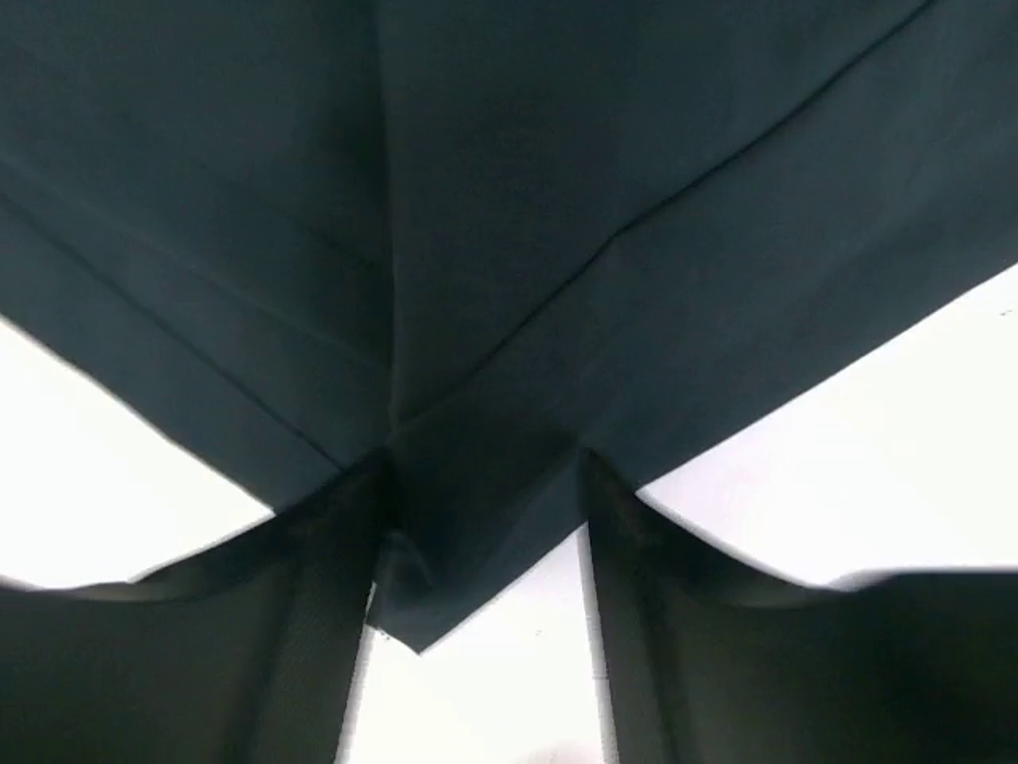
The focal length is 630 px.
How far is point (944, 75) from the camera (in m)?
0.125
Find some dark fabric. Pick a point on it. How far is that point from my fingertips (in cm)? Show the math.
Where the fingertips would meet: at (483, 458), depth ≈ 14.9 cm
Dark fabric: at (485, 239), depth ≈ 12.3 cm
Forward = object depth - fingertip depth = 12.3 - 14.9 = -2.6 cm
Right of the fingertips ≈ 0.2 cm
Down from the fingertips ≈ -4.6 cm
Distance = sqrt(forward^2 + right^2 + down^2) = sqrt((-2.6)^2 + 0.2^2 + (-4.6)^2) = 5.3 cm
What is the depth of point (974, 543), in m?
0.208
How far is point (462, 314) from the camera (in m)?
0.130
